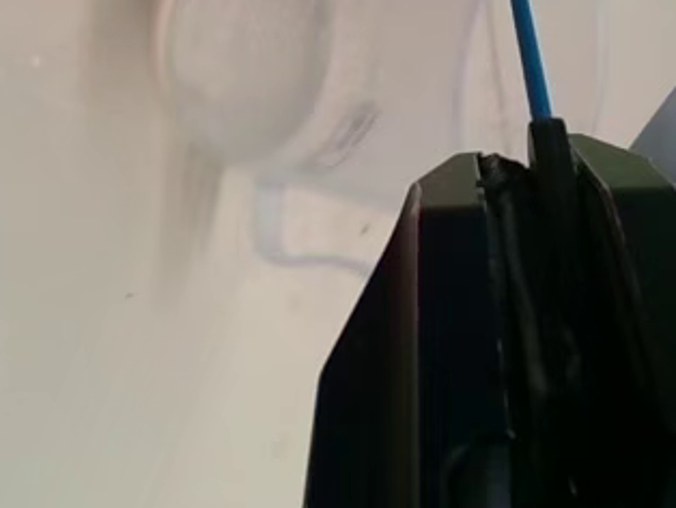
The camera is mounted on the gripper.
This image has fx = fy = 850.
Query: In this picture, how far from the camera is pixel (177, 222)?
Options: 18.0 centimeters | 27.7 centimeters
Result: 27.7 centimeters
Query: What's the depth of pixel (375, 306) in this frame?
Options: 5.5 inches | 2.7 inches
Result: 2.7 inches
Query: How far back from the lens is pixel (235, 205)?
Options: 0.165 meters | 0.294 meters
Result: 0.294 meters
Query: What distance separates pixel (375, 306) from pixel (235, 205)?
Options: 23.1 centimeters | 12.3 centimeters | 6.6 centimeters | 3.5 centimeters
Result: 23.1 centimeters
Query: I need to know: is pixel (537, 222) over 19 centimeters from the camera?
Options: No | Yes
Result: No
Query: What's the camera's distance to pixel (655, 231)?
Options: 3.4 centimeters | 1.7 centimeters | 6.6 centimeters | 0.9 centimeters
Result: 6.6 centimeters
